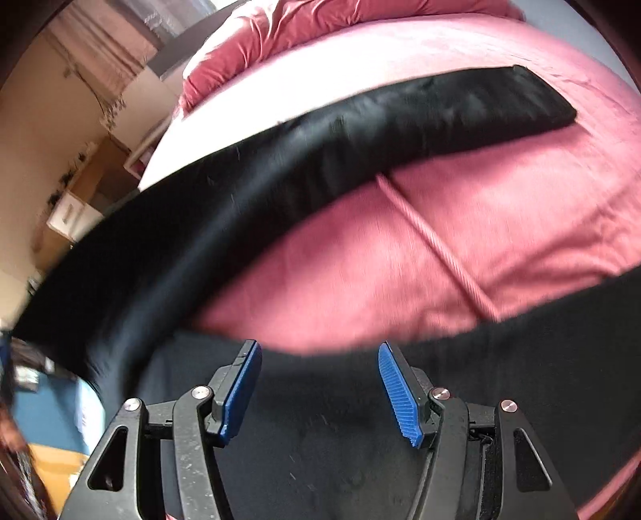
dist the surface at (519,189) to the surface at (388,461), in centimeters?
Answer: Roughly 22.5 cm.
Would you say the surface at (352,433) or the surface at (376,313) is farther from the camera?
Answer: The surface at (376,313).
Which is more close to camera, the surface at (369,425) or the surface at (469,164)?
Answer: The surface at (369,425).
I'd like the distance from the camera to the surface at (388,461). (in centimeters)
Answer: Roughly 10.4 cm.
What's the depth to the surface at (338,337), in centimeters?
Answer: Roughly 16.1 cm.
